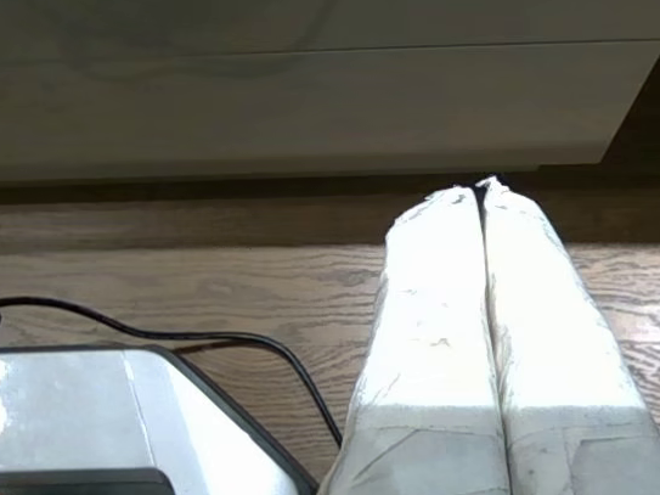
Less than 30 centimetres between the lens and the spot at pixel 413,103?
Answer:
no
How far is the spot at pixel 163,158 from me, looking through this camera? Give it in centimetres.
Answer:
about 81.4 centimetres
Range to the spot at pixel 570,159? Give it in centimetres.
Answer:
about 78.1 centimetres
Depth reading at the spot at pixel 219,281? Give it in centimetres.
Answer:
about 88.5 centimetres
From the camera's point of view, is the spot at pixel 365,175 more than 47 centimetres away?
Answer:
yes
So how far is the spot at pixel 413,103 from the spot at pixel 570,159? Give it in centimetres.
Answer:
about 20.5 centimetres
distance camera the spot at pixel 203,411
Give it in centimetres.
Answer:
about 60.0 centimetres
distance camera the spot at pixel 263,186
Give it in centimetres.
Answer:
about 89.7 centimetres
